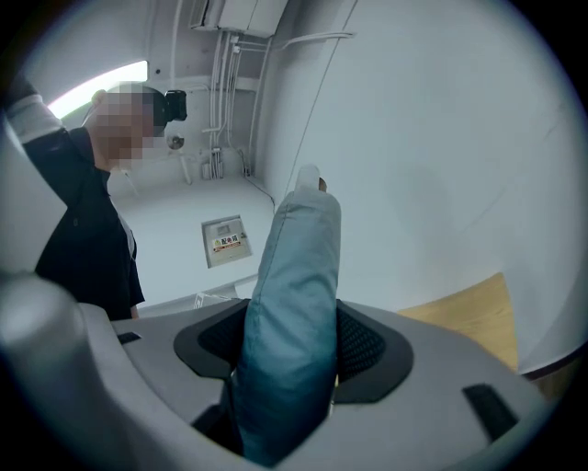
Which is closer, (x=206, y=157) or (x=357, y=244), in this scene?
(x=357, y=244)

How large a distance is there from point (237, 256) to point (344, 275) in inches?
41.19

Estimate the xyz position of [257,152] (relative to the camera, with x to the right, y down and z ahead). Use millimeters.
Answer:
(-536, -1196, 1830)

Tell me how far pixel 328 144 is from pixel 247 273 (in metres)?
1.27

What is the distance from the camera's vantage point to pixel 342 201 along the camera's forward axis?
35.02 inches

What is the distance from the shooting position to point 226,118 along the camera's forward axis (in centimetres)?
130.7

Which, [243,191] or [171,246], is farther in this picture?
[243,191]

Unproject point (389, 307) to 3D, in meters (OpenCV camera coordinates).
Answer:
(0.586, 0.457, 0.701)

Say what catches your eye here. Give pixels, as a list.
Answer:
- umbrella (299, 247)
- table (469, 313)

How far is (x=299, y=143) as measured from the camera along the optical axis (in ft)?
3.62

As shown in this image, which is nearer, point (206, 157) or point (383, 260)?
point (383, 260)

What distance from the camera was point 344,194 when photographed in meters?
0.86

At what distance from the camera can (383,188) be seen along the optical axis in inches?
24.63

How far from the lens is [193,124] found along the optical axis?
118.0 centimetres

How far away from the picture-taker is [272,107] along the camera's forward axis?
1274mm

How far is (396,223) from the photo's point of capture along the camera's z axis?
0.61 metres

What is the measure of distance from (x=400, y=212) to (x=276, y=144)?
145.6cm

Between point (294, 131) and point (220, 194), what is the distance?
1.25m
